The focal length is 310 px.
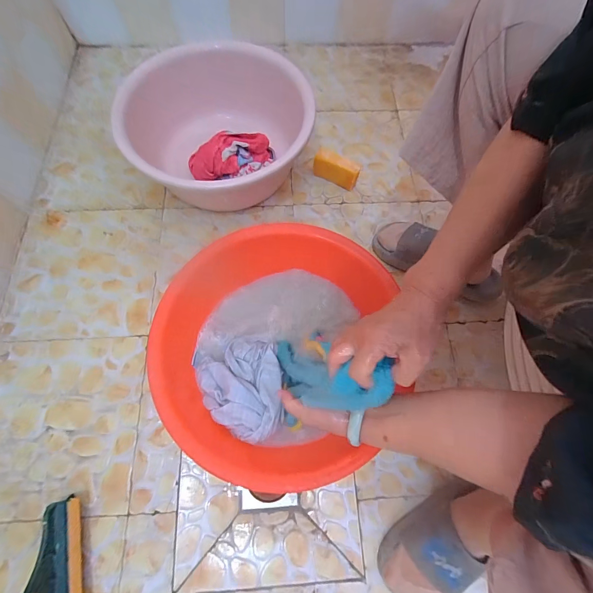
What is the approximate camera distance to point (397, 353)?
314 millimetres

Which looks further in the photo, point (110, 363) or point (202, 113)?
point (202, 113)

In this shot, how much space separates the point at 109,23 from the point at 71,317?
0.819 m

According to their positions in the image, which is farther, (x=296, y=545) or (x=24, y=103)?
(x=24, y=103)

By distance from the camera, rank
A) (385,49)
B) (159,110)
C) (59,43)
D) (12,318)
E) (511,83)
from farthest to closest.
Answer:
(385,49) → (59,43) → (159,110) → (12,318) → (511,83)

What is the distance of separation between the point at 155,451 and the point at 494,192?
617mm

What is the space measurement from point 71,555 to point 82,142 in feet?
2.722

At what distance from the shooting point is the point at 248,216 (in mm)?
710

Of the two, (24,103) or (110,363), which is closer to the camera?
(110,363)

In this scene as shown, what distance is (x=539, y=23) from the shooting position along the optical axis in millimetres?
294

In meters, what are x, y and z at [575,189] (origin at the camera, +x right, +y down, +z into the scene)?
(0.160, -0.061, 0.180)

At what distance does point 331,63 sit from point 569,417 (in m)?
1.012

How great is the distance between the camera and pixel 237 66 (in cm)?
69.0

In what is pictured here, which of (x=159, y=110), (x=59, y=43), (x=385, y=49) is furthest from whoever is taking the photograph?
(x=385, y=49)

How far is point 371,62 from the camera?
2.910 feet

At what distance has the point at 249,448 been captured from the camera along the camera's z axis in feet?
1.574

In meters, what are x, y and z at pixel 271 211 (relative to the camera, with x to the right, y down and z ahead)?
(-0.057, -0.195, 0.723)

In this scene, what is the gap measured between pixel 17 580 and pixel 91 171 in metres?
0.774

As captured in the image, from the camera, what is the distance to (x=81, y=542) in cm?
49.4

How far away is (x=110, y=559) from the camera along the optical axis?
1.604ft

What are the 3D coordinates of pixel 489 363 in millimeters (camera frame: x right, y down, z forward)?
(367, 128, 596)

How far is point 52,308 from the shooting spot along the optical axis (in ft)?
2.042

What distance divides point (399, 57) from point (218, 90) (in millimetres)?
557
